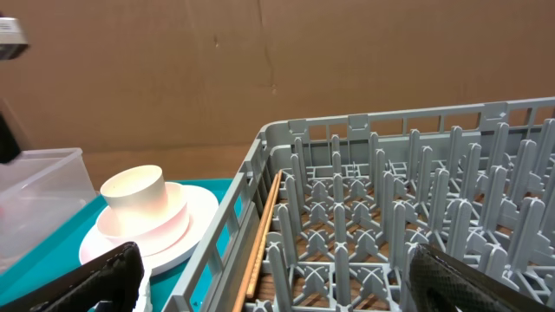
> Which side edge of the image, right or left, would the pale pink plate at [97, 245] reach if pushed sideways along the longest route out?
Right.
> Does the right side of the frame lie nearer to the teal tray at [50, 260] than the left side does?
No.
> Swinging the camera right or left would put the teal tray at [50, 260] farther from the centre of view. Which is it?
Right.
